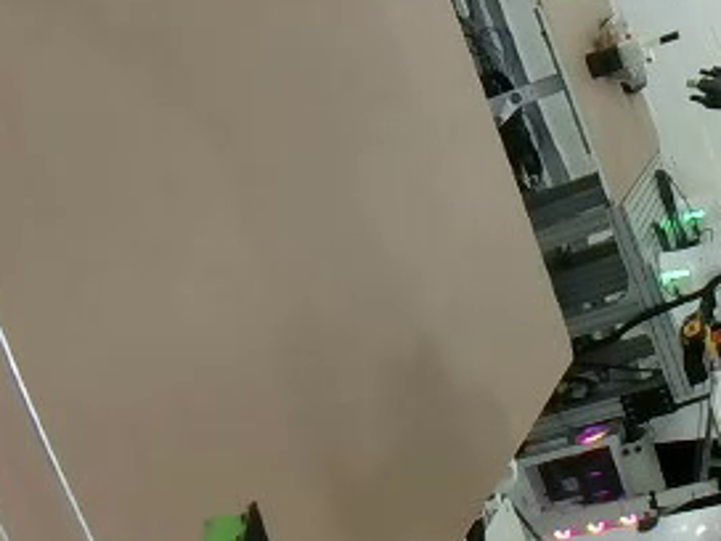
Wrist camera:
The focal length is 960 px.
Is it the case that the spot at pixel [568, 388] is closer to the camera than the brown table at [202, 171]?
Answer: No.
What's the 3D distance the brown table at [202, 171] to the spot at pixel [216, 372]? Report lengths in centimetres. Just the number.
Answer: 13
Which sits in front relative to the camera, the spot at pixel [216, 372] or the spot at pixel [706, 391]?
Answer: spot at pixel [216, 372]
which one closer to camera, the spot at pixel [298, 67] or the spot at pixel [714, 234]?
Answer: spot at pixel [298, 67]
